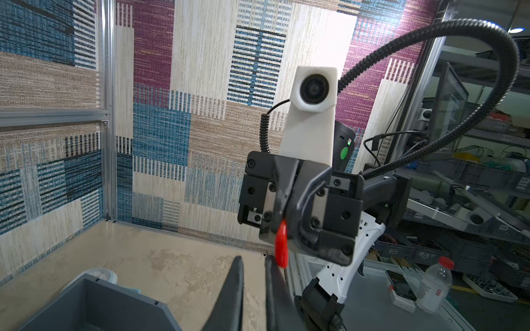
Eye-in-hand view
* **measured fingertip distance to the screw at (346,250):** 0.081 meters
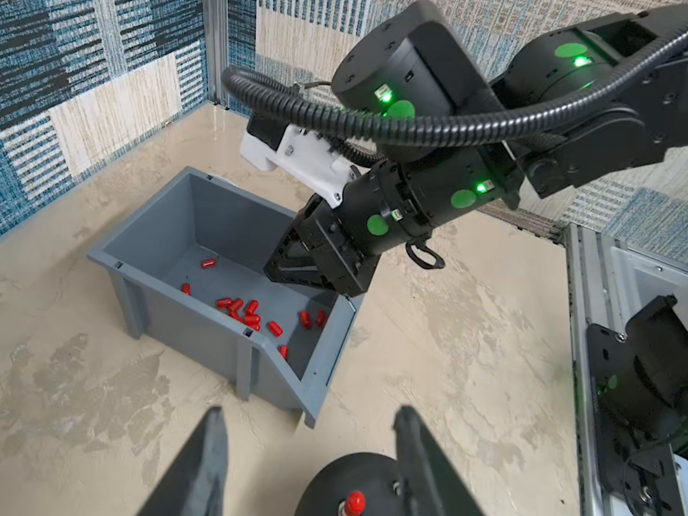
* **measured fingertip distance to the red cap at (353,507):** 0.194 meters
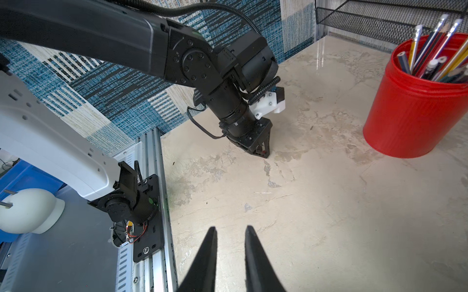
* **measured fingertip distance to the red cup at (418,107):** 0.306 meters
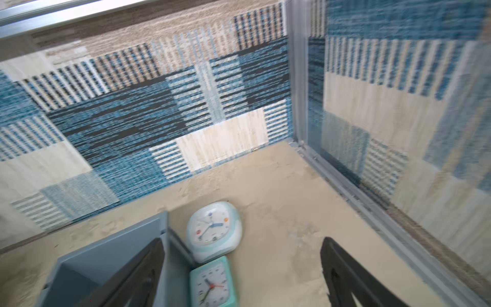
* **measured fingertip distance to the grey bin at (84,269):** 0.299 meters
